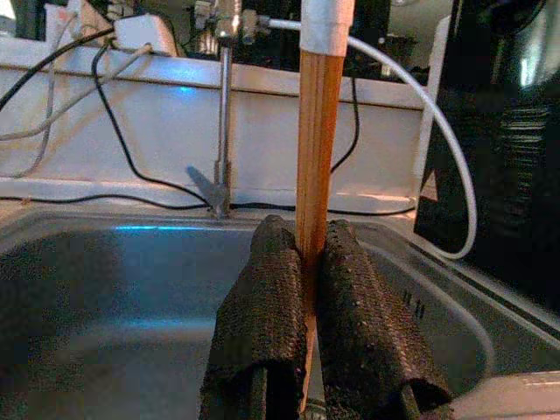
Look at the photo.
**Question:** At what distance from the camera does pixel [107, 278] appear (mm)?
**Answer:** 488

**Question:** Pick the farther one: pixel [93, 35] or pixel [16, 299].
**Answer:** pixel [93, 35]

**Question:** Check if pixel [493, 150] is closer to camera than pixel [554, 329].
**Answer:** no

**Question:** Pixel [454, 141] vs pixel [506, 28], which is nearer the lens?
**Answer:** pixel [454, 141]

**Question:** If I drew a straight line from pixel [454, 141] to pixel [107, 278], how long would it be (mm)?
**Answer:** 464

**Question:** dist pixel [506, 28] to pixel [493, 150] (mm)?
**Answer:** 133

